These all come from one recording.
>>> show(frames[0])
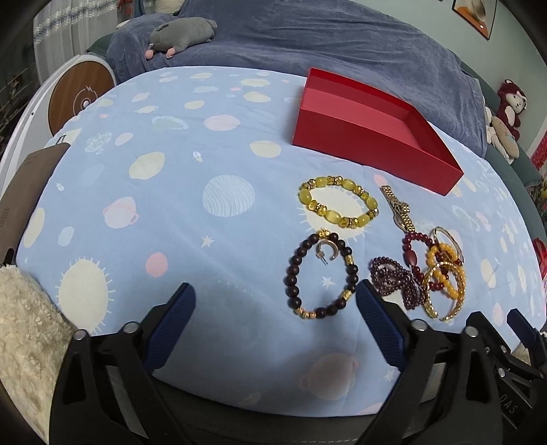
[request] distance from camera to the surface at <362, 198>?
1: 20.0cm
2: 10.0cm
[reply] 1
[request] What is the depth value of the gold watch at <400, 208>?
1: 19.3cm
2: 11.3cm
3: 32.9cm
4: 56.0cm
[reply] 1
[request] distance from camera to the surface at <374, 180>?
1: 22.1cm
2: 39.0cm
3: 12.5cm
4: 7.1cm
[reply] 1
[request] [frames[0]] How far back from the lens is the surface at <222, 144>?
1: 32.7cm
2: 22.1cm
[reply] 2
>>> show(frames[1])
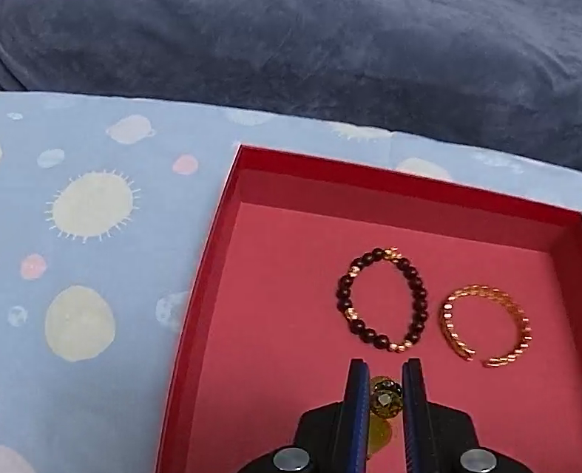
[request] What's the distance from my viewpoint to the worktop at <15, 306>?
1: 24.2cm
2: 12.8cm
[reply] 1
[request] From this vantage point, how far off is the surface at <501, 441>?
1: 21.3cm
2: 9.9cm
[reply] 1
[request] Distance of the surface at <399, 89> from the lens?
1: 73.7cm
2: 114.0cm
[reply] 1
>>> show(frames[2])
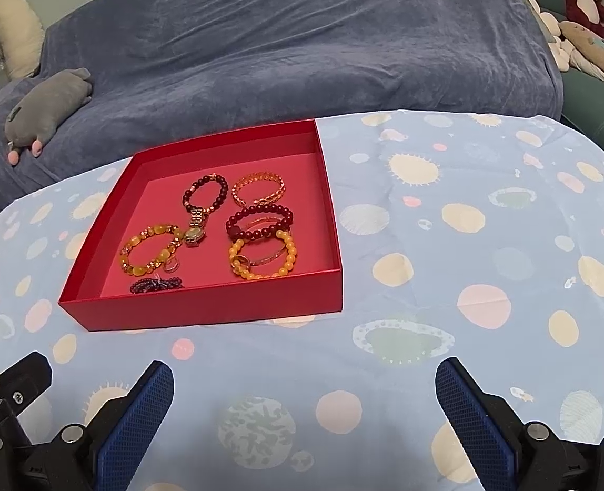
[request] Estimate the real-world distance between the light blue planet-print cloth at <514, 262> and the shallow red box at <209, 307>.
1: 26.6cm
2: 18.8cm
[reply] 1
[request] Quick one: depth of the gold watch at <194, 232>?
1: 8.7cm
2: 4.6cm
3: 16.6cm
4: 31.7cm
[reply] 4
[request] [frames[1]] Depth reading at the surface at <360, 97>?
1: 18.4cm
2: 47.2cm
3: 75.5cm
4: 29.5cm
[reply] 3
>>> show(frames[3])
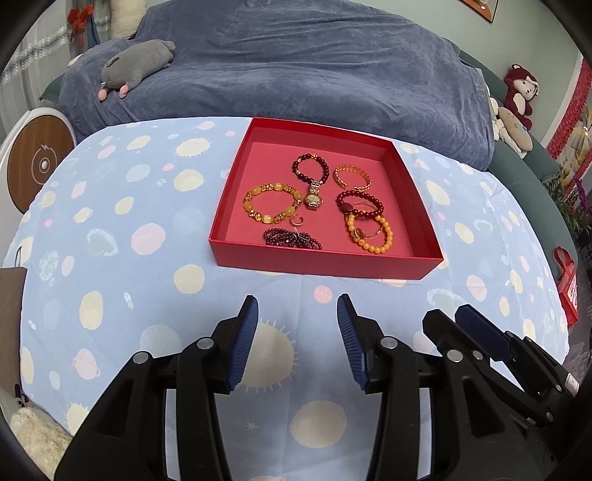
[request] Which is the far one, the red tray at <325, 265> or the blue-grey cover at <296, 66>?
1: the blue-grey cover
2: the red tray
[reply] 1
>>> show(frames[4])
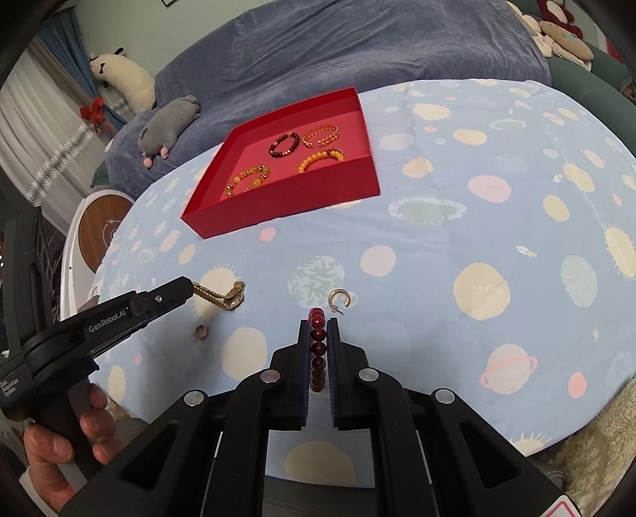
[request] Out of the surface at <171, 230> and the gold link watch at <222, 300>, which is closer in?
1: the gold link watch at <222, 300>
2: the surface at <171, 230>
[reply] 1
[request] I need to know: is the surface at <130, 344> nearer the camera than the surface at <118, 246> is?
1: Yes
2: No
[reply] 1
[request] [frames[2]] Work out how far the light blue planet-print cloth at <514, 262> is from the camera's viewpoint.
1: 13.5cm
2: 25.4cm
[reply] 2
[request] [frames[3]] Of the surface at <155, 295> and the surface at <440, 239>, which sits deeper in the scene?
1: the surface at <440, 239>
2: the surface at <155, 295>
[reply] 1
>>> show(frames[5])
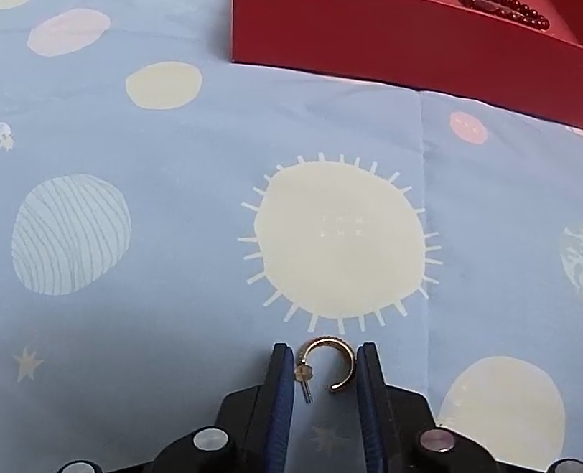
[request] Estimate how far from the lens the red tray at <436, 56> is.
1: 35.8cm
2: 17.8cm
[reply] 2
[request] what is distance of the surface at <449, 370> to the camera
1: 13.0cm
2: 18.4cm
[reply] 1
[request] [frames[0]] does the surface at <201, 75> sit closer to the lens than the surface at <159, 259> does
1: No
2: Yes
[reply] 1
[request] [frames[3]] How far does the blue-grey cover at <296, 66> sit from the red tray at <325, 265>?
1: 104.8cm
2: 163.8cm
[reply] 1
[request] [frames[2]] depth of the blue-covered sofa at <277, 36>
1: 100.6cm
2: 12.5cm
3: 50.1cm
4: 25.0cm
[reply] 1
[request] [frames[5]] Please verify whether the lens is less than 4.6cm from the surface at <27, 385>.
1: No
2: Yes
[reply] 1
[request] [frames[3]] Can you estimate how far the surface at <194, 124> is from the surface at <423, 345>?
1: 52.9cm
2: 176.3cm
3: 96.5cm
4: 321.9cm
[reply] 1
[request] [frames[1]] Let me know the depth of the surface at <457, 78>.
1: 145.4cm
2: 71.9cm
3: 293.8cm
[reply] 2
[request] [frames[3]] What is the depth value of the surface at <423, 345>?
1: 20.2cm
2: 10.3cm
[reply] 1
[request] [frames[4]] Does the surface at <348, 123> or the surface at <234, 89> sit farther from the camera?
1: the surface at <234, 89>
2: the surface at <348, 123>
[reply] 1
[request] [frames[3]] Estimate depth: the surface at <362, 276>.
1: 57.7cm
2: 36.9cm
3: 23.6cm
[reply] 3
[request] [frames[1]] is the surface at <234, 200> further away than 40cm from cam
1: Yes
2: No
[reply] 2
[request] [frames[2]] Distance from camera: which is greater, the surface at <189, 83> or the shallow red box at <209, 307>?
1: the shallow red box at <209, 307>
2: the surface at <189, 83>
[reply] 2
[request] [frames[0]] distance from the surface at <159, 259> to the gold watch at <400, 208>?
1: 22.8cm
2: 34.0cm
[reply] 1
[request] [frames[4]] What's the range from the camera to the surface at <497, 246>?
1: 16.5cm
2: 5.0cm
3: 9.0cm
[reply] 1
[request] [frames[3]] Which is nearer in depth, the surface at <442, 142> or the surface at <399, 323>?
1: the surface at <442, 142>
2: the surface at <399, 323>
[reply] 2
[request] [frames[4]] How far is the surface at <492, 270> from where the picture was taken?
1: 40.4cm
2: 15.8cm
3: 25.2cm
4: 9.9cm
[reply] 2
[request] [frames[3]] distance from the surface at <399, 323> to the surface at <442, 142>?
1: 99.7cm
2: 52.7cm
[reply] 1
